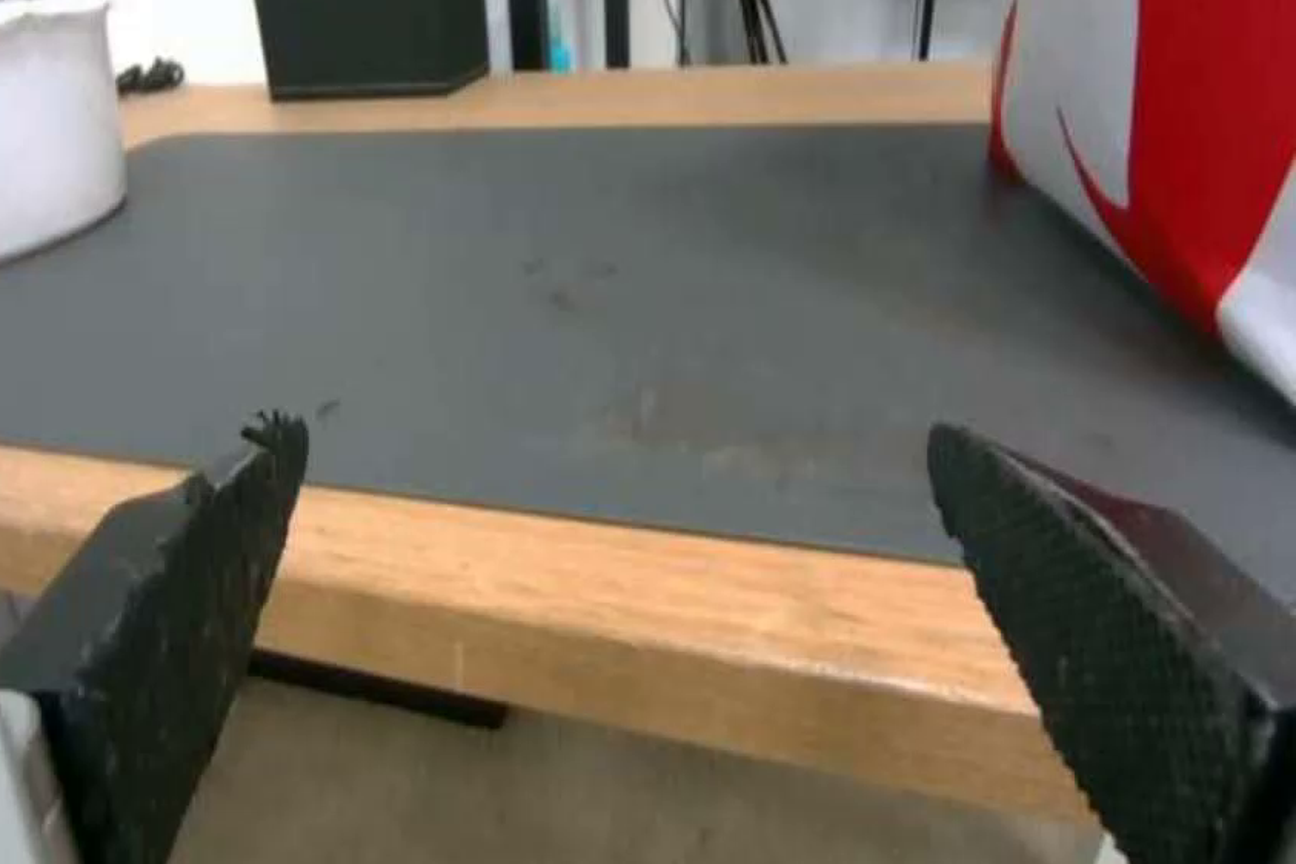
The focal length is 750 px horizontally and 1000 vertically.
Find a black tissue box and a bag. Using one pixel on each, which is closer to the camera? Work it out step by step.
Black tissue box: pixel (391, 25), depth ≈ 71.1 cm
Bag: pixel (1144, 2), depth ≈ 22.7 cm
Comparison: 22.7 < 71.1
Answer: bag
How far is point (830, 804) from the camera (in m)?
1.047
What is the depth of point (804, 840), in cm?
100.9
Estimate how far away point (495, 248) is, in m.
0.380
